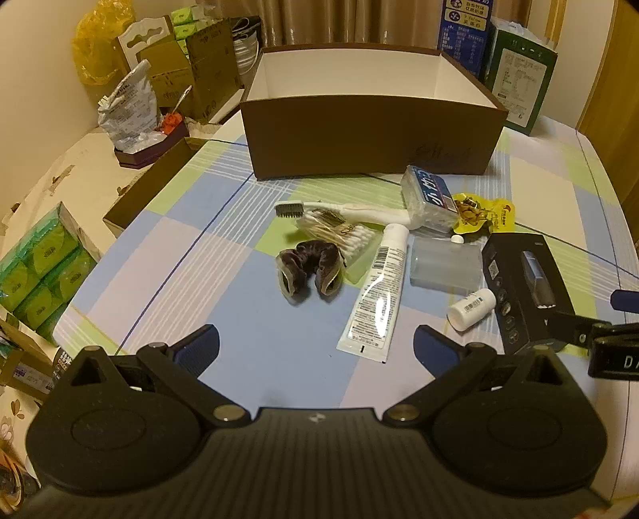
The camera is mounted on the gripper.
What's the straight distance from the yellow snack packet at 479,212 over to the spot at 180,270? approximately 351 mm
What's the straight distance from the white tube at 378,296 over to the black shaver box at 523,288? approximately 142 mm
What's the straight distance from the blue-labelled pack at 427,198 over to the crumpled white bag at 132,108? approximately 1079 mm
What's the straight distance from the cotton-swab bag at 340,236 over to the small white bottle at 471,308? approximately 146 mm
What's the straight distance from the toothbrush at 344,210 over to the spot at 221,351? approximately 183 mm
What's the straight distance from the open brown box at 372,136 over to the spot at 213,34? approximately 1090 mm
